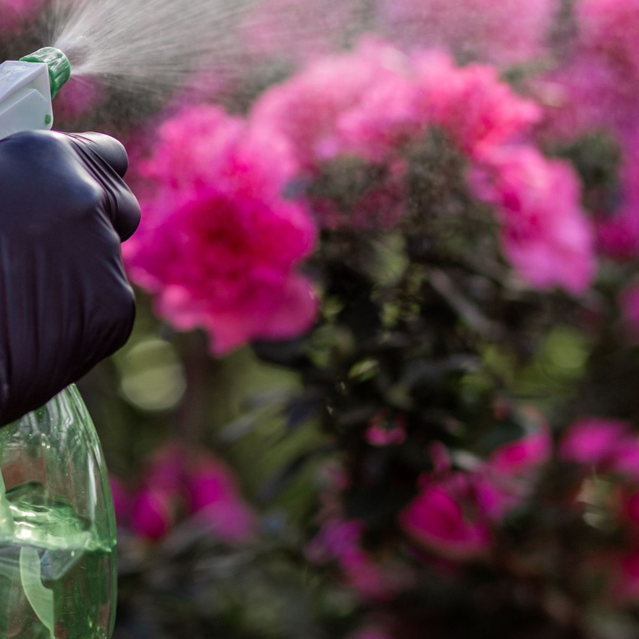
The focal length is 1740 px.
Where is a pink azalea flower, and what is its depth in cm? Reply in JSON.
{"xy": [223, 233], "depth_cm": 86.7}
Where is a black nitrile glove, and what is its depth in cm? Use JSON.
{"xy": [14, 251], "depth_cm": 59.0}
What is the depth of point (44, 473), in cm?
67.1
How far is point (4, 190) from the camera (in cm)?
59.4
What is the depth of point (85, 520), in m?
0.672
